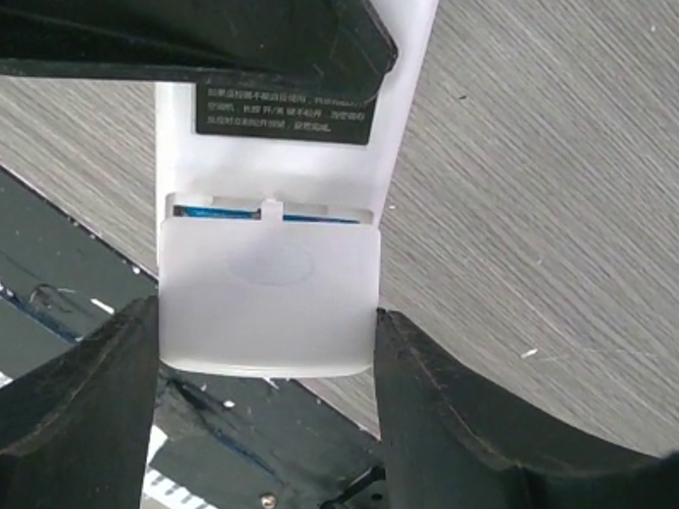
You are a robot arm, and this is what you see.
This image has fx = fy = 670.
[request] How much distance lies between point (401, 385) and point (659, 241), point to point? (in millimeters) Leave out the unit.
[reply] 256
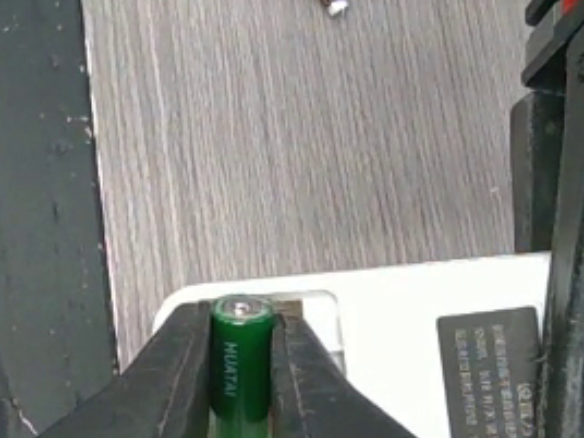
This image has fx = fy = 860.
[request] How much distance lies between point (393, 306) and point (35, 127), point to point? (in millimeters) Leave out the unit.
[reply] 248
